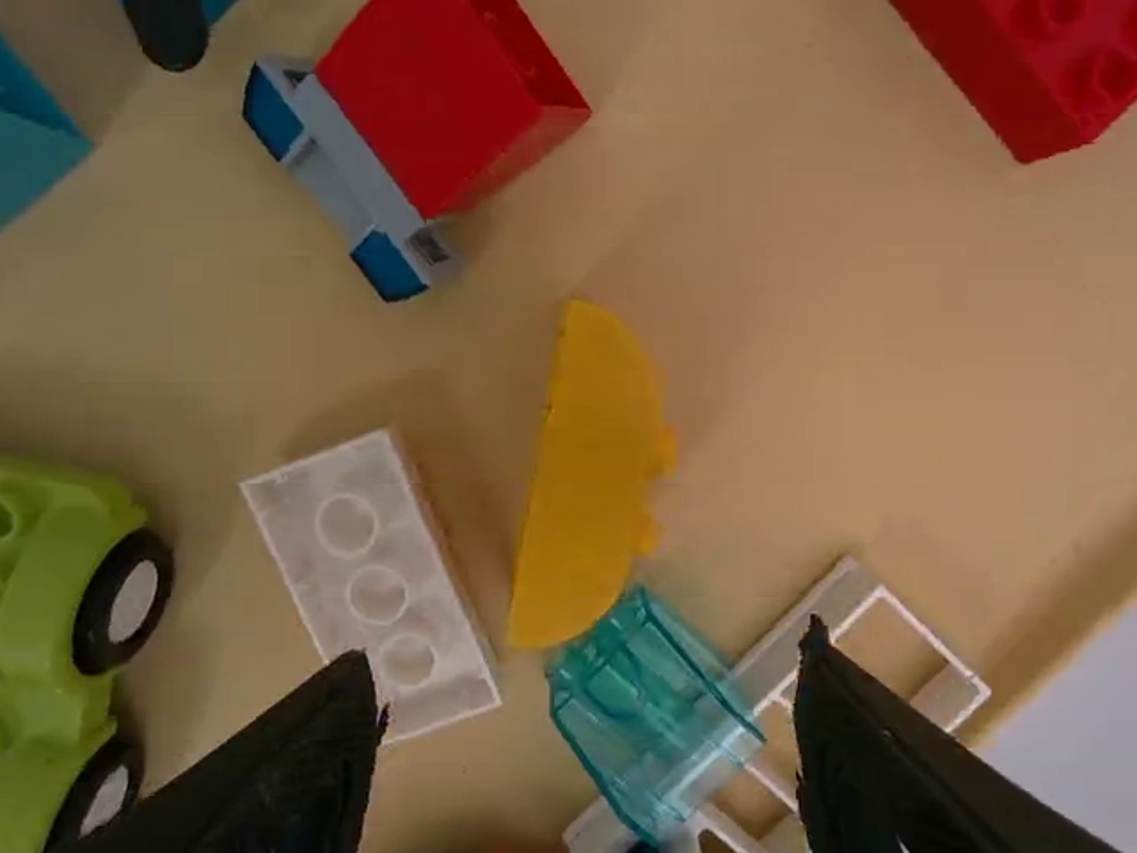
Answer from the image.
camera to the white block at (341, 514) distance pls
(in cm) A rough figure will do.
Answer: 14
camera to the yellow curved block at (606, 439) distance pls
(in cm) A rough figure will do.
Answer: 13
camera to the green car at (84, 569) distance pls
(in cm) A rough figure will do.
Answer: 13
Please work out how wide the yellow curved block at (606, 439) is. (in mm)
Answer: 21
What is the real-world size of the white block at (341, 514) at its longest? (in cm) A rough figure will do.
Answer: 6
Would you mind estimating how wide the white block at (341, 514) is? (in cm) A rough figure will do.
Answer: 3
